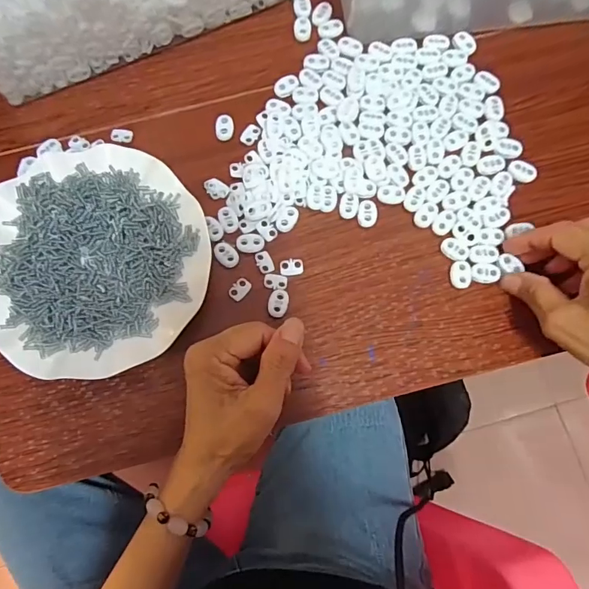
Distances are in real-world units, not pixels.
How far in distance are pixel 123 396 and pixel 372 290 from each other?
218 millimetres

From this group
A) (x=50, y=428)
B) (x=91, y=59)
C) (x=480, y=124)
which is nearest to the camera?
(x=50, y=428)

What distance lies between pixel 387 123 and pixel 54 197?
285mm

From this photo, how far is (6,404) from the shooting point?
29.7cm

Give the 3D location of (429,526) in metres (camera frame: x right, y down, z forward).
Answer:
(0.145, 0.257, 0.472)

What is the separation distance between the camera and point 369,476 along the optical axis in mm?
414

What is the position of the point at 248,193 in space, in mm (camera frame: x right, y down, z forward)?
(-42, -81, 372)

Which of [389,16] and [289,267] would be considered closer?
[289,267]

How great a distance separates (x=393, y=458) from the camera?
0.436 metres

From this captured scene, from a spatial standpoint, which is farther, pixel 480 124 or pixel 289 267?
pixel 480 124

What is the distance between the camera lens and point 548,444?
35.24 inches

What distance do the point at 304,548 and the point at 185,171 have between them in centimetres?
37.2

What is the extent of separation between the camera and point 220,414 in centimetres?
26.0

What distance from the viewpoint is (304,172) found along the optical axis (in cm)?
38.2

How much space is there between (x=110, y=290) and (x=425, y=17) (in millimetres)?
371

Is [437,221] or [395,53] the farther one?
[395,53]

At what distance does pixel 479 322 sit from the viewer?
0.373 meters

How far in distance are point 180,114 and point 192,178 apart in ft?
0.227

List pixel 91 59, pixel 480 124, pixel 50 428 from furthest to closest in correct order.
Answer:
pixel 480 124
pixel 91 59
pixel 50 428

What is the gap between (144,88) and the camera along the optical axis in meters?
0.408

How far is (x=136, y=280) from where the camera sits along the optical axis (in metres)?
0.327

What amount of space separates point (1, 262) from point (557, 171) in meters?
0.461

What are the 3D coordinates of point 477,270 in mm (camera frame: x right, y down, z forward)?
(140, -15, 377)
